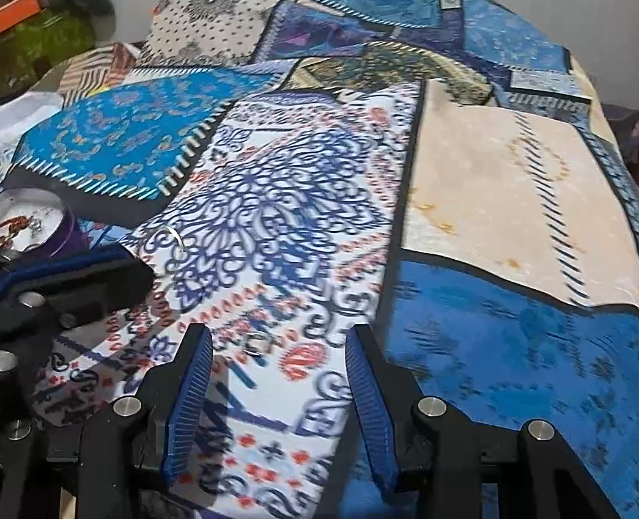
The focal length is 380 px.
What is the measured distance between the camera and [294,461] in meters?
0.10

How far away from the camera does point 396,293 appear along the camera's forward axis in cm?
15.0

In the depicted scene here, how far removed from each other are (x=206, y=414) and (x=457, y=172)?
0.644 ft

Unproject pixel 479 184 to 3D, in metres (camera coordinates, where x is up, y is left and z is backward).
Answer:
(0.046, -0.102, -0.222)

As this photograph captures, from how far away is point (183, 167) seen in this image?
26.9 centimetres

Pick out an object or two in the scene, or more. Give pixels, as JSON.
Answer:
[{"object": "small metal ring", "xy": [260, 346]}]

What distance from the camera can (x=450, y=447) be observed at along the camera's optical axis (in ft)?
0.22

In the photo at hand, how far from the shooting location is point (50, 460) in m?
0.06

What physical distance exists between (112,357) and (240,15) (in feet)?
1.95

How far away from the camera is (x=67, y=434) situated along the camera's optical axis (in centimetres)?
6.5

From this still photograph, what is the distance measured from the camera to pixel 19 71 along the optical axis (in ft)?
3.46

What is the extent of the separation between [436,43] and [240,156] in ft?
1.50

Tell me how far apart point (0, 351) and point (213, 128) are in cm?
26.1

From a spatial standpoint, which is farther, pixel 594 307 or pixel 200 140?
pixel 200 140

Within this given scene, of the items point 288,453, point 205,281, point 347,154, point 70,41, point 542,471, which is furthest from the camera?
point 70,41

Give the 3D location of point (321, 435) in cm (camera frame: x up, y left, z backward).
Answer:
(-5.4, -0.2, -10.7)

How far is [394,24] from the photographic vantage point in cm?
59.0

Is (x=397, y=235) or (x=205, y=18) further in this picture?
(x=205, y=18)
